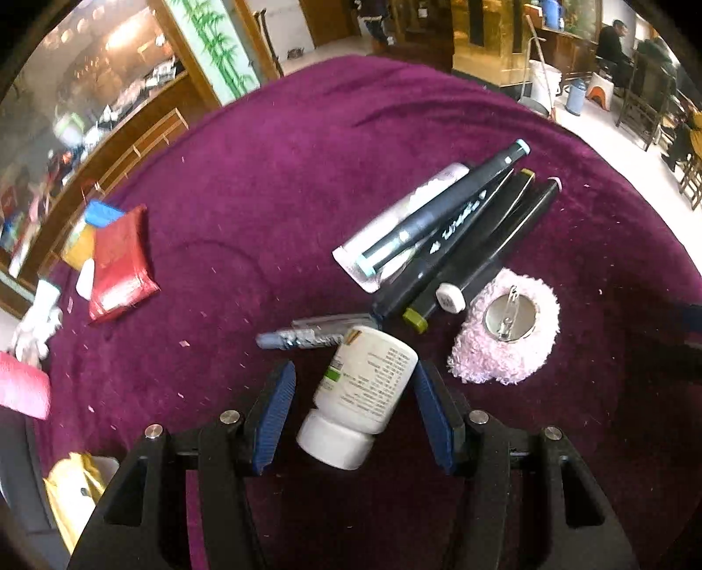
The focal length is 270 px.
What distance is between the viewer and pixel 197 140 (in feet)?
1.043

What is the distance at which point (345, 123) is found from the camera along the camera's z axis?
0.236m

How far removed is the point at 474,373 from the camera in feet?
0.339

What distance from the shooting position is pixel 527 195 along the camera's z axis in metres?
0.144

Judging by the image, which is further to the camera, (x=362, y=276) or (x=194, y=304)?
(x=194, y=304)

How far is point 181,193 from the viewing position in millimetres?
252

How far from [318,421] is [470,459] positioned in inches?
2.37

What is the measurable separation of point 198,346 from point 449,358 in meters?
0.155

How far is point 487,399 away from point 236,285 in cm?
16.8

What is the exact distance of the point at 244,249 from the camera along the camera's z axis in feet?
0.611

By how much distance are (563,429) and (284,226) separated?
0.723 ft

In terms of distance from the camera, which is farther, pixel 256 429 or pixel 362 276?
pixel 362 276

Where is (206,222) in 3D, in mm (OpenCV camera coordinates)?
(-133, -66, 213)

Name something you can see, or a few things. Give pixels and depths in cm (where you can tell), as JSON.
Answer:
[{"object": "bottle", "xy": [364, 390], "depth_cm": 9.9}, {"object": "shiny red packet", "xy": [119, 268]}, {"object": "tablecloth", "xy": [272, 184], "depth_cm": 21.3}, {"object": "markers", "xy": [474, 228], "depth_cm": 13.8}]

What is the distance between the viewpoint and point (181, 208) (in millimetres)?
236

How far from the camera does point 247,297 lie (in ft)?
0.548

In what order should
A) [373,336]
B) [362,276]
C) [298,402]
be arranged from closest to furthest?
[373,336]
[298,402]
[362,276]

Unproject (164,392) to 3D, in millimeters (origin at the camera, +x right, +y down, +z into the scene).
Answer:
(-134, 69, 149)
